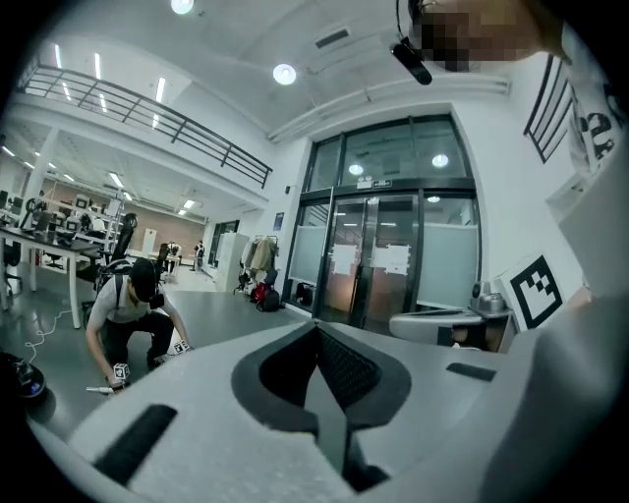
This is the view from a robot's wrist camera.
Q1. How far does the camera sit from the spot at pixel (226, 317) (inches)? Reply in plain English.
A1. From where the picture was taken, the spot at pixel (226, 317) is about 81.4 in away.

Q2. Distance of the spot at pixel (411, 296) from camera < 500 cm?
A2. Yes.

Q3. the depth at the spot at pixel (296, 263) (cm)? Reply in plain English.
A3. Looking through the camera, the spot at pixel (296, 263) is about 348.2 cm away.

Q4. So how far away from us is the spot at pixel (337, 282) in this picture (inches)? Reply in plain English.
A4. The z-distance from the camera to the spot at pixel (337, 282) is 108.9 in.

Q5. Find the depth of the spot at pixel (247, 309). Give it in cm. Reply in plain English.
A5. From the lens, the spot at pixel (247, 309) is about 262.8 cm away.

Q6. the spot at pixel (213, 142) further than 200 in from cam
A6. No.

